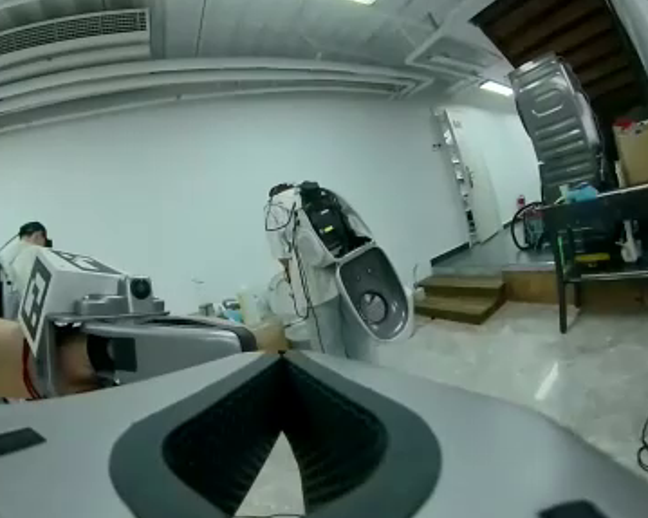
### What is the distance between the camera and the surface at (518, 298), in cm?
236.6

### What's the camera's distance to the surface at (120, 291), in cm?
18.6

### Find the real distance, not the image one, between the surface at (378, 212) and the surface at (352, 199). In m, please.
0.362

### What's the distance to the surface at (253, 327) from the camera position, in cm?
152.0

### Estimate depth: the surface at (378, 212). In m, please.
3.009

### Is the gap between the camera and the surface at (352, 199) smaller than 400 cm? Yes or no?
yes

